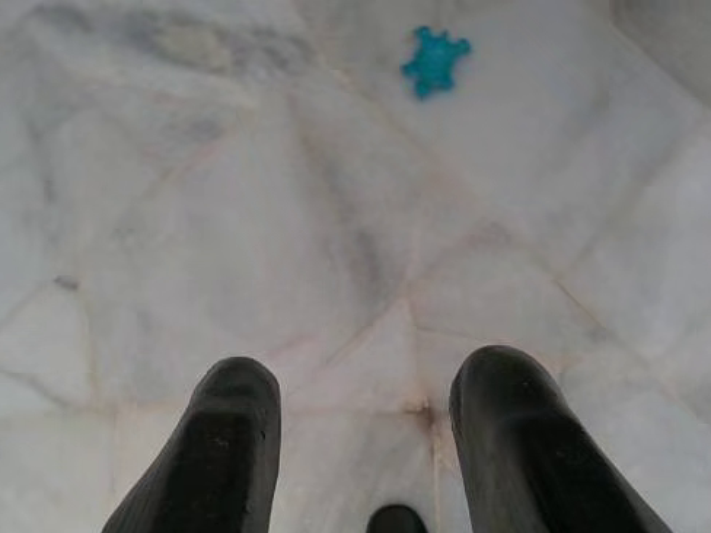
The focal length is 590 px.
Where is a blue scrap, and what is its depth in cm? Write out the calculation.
Location: (436, 58)
Opposite edges: (418, 97), (447, 31)
Span in the image = sqrt((447 - 418)^2 + (97 - 31)^2) = 72 px
Real span ≈ 9.5 cm
Depth = focal length * real span / span in the image = 590 * 9.5 / 72 = 77.8 cm
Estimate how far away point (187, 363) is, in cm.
68.8
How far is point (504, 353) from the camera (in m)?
0.095
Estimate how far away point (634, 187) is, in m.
0.717
